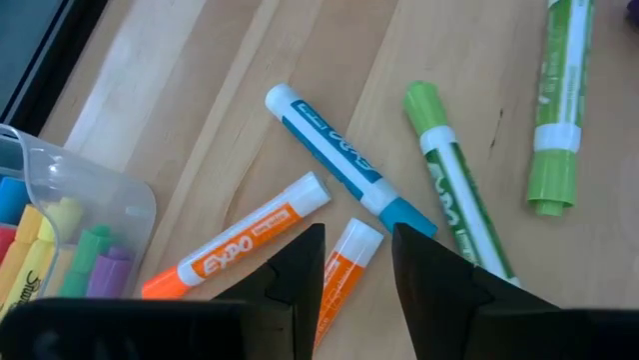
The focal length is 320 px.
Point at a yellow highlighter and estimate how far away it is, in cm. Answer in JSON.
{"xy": [65, 211], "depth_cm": 15.2}
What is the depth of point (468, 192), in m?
0.145
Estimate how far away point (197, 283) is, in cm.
17.9
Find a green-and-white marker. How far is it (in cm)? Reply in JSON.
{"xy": [469, 221], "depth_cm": 14.2}
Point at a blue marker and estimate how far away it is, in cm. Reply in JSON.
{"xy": [324, 143], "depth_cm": 16.5}
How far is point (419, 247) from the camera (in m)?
0.084
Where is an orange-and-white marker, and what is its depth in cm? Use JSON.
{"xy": [305, 195], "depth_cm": 16.5}
